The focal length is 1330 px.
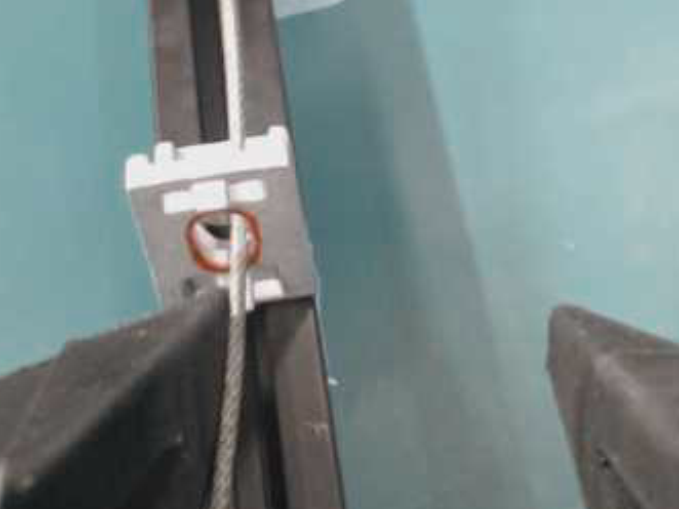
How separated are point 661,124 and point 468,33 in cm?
3.9

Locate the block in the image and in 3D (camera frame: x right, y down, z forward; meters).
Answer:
[220,210], at (-0.014, -0.005, 0.153)

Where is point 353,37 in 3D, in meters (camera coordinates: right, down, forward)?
(0.003, -0.039, 0.241)

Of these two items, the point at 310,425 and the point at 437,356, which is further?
the point at 437,356

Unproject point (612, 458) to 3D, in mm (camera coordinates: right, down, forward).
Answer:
(24, 18, 118)

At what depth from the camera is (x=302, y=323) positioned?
0.548 feet

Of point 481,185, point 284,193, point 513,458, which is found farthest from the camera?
point 481,185

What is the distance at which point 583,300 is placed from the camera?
0.21m

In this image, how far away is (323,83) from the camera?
0.24 metres

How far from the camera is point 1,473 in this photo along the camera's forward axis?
0.09m

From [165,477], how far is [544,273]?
0.321 feet

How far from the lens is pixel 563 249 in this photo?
0.703ft

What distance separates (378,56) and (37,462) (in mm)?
160

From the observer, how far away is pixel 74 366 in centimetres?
11.5

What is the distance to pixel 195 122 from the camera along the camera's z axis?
185 millimetres

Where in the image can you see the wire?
(230,403)

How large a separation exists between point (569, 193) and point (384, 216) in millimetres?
31

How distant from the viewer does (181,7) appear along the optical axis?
0.20m

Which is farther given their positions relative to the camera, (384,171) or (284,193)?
(384,171)
